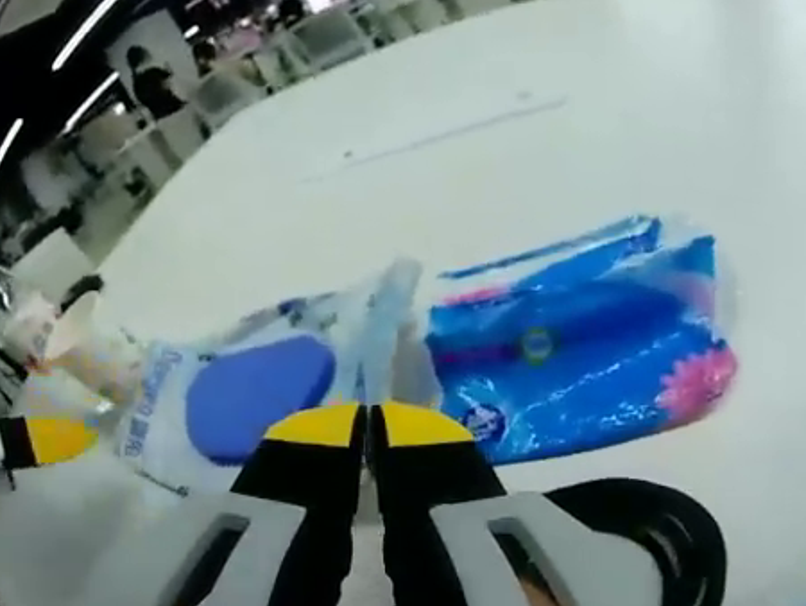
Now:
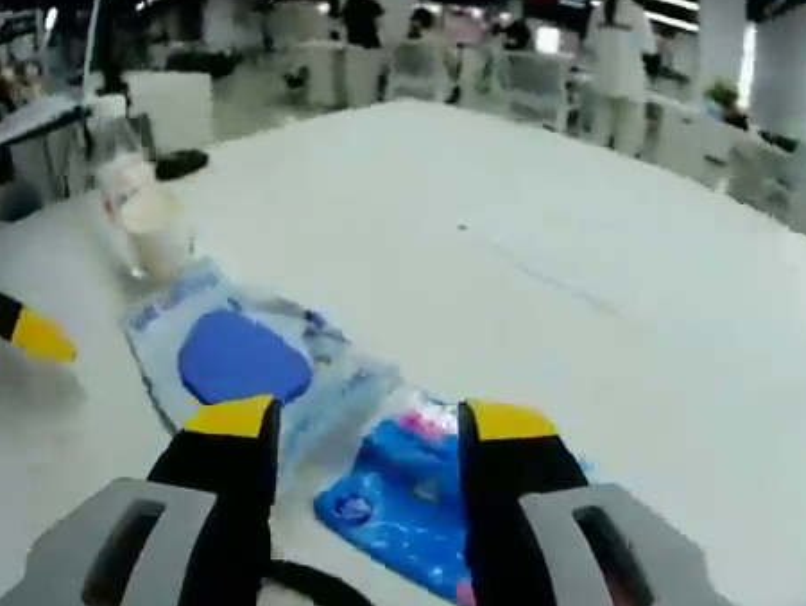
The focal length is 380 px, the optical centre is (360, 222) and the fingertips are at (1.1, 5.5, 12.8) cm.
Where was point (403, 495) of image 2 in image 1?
[518, 371]
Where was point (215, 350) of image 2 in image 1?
[221, 404]
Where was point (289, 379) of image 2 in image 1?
[311, 367]
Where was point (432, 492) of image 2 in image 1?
[544, 342]
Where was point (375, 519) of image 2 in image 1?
[509, 417]
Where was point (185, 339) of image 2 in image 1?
[186, 421]
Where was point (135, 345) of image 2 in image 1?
[146, 470]
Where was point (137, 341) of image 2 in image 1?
[145, 464]
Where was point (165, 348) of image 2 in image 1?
[174, 444]
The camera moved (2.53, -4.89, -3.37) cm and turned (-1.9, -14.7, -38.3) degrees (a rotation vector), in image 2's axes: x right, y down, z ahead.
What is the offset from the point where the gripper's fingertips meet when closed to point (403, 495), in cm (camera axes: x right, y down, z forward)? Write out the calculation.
Same point in image 1: (518, 371)
Lens distortion: significant, but it mostly cancels in the depth
Corrected for the turn = (518, 371) rotated by (1.9, 14.7, 38.3) degrees = (493, 477)
Parallax in x = 493 - 403 = 90 px
Pixels from centre = 493 - 360 = 133 px
Depth = (focal length * move right - pixels from centre * move ahead) / parallax = (380 * 2.53 - 133 * (-3.37)) / 90 = (961.4 - (-448.21)) / 90 = 1409.61 / 90 = 15.7 cm
Right of the camera: about 2.2 cm
Down from the camera: about 14.0 cm
From the fingertips = (right, down, depth) - fingertips = (2.2, 14.0, 15.7) - (1.1, 5.5, 12.8) = (1.1, 8.5, 2.9) cm
Between the fingers? no
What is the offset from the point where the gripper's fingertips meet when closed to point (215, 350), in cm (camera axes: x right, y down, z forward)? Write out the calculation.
Same point in image 1: (221, 404)
Lens distortion: too large to triangulate
Estimated depth: about 25.0 cm
Right of the camera: about -10.5 cm
Down from the camera: about 9.3 cm
From the fingertips = (right, down, depth) - fingertips = (-10.5, 9.3, 25.0) - (1.1, 5.5, 12.8) = (-11.6, 3.8, 12.2) cm
Between the fingers? no
